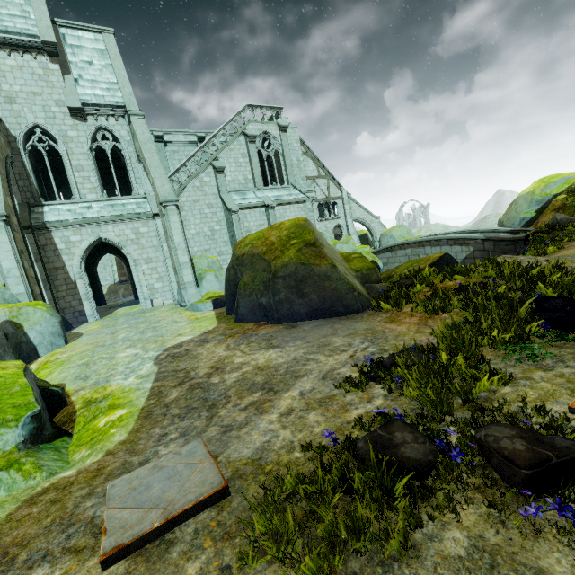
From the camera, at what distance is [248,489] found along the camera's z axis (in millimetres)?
2686

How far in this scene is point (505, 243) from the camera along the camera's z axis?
55.5ft

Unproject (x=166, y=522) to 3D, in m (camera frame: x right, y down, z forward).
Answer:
(-1.00, 1.95, 2.38)

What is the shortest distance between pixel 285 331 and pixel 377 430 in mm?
5315

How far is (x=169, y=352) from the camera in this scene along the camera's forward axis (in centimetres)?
806

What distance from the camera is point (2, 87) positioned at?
15.4m

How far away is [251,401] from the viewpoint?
4609mm

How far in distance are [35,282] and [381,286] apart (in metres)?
15.7

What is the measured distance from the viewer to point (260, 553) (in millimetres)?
2070

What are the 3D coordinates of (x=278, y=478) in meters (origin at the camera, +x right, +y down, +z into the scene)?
(-0.07, 1.65, 2.49)

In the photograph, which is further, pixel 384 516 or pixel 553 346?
pixel 553 346

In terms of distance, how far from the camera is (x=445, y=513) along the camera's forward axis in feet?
6.72

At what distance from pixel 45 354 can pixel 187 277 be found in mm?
6846

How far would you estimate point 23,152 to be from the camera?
1587 cm

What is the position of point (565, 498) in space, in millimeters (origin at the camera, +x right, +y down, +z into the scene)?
(1921, 1456, 1986)

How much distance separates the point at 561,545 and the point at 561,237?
52.4 ft

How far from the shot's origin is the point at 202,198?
2155 centimetres

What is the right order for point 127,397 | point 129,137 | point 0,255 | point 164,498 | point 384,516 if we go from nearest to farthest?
point 384,516, point 164,498, point 127,397, point 0,255, point 129,137

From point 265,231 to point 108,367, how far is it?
23.4 feet

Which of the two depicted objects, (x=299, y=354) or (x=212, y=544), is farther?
(x=299, y=354)

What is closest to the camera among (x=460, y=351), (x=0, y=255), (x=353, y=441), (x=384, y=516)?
(x=384, y=516)

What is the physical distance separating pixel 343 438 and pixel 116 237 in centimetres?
1880

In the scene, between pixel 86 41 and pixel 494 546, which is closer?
pixel 494 546
